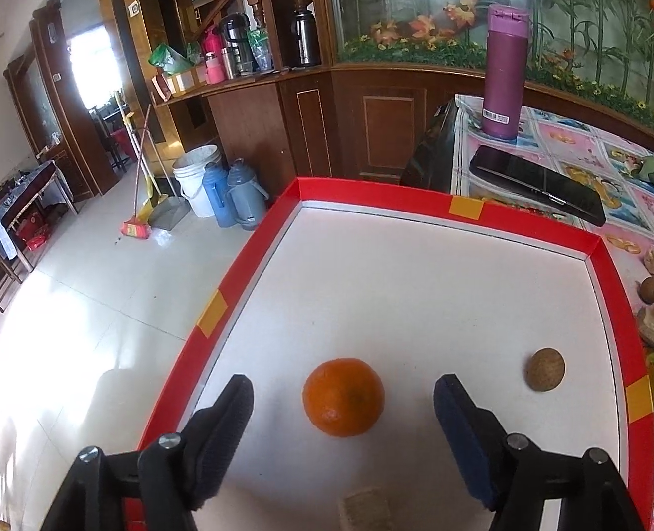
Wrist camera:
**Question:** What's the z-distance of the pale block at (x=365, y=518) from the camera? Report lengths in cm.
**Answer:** 8.3 cm

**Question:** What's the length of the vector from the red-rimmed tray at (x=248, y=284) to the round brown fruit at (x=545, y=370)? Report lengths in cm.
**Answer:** 18.1 cm

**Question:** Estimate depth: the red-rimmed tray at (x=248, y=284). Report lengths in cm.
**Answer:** 19.1 cm

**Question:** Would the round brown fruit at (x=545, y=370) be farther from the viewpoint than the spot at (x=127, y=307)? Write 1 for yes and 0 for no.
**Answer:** 0

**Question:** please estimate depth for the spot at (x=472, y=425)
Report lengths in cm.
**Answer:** 7.4 cm

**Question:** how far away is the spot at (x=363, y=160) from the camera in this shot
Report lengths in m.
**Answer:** 1.461 m

